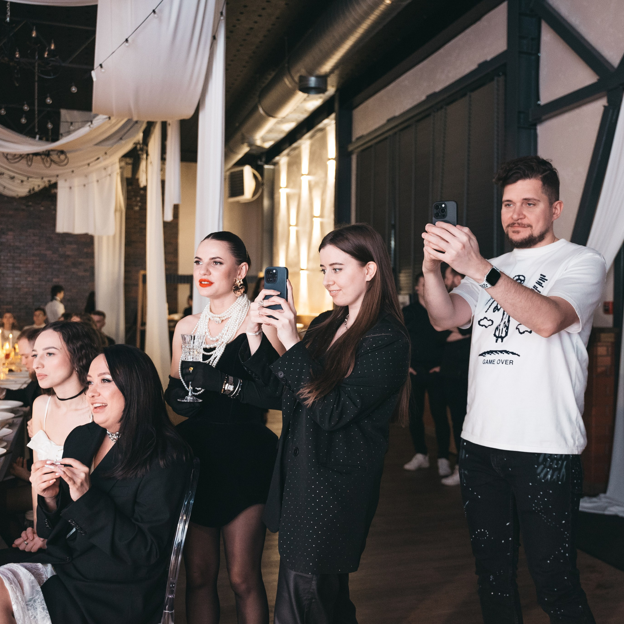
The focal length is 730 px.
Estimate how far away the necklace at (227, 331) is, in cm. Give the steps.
Edges: (243, 295), (203, 362)
Physical span parallel to the image plane ≈ 24.8 cm
Span in the image = √((243 - 203)² + (362 - 295)²) = 78 px
Depth = focal length · physical span / span in the image = 730 · 24.8 / 78 = 232.1 cm
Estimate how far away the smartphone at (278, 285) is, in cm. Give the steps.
Edges: (276, 266), (275, 309)
Physical span parallel to the image plane ≈ 11.7 cm
Span in the image = √((276 - 275)² + (309 - 266)²) = 43 px
Depth = focal length · physical span / span in the image = 730 · 11.7 / 43 = 198.6 cm
